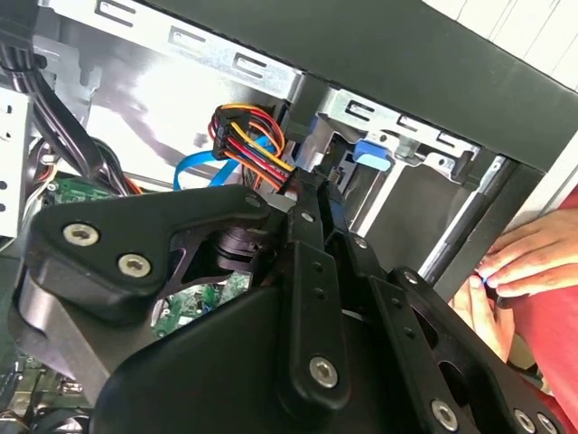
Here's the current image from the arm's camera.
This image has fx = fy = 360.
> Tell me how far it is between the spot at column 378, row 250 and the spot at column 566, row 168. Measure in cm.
29.9
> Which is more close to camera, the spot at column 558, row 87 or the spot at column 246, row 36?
spot at column 246, row 36
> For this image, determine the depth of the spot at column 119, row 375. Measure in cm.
5.7
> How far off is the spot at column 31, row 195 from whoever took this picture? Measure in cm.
27.7
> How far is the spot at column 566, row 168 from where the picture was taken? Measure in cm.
41.0
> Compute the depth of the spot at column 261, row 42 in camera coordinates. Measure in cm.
12.0
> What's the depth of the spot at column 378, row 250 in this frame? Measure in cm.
27.4
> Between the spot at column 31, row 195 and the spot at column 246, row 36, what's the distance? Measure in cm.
24.9
